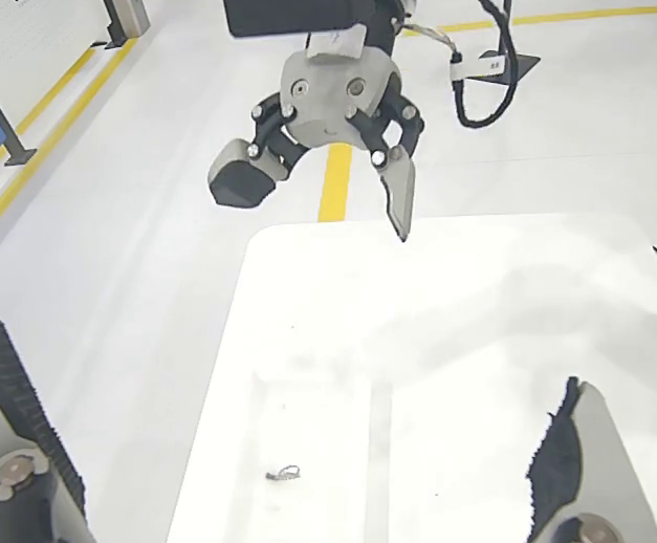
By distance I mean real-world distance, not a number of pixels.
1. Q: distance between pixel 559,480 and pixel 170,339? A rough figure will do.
1.55 m
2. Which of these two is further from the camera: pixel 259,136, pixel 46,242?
pixel 46,242
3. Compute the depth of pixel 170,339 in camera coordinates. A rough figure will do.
1.54 m
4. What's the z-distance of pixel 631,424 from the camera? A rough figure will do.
0.55 m
